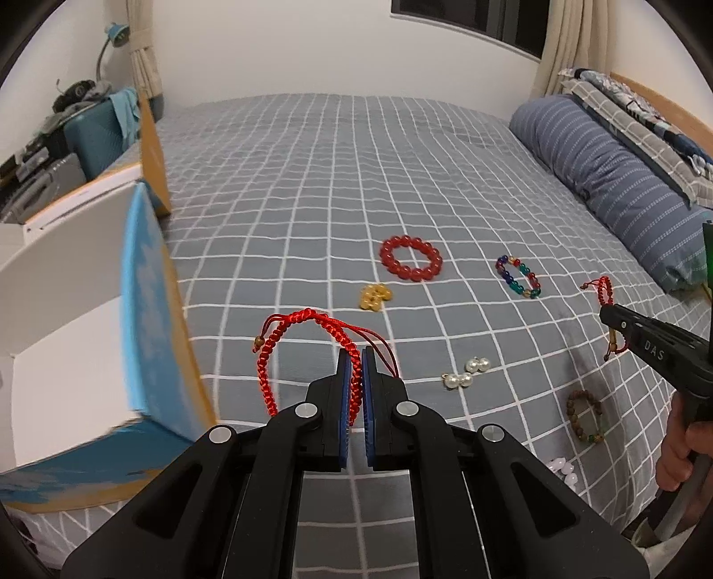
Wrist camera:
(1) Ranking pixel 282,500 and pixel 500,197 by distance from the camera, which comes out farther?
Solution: Pixel 500,197
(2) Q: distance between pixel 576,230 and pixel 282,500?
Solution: 64 centimeters
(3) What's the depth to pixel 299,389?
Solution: 19 centimeters
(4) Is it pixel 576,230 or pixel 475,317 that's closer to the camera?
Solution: Pixel 475,317
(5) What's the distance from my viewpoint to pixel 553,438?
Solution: 16 centimeters
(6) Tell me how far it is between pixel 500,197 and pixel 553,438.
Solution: 47 centimeters
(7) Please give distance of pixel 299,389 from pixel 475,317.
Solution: 18 centimeters
